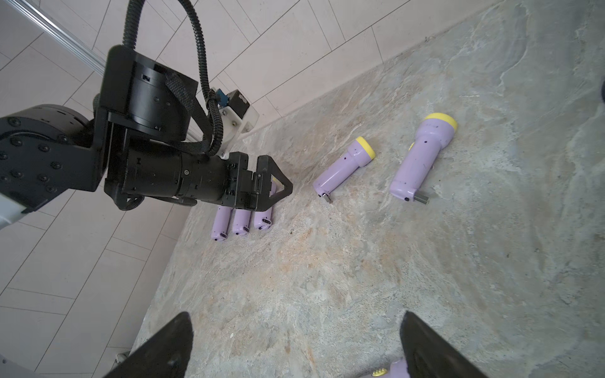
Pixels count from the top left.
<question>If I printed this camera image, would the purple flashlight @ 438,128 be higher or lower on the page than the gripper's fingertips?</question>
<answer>Higher</answer>
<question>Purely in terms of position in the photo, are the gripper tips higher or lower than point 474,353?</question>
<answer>Higher</answer>
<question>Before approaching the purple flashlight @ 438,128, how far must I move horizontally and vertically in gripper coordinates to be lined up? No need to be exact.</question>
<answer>Right 20 centimetres, up 4 centimetres</answer>
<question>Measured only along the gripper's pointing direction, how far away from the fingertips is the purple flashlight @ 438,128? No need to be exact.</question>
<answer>About 24 centimetres</answer>
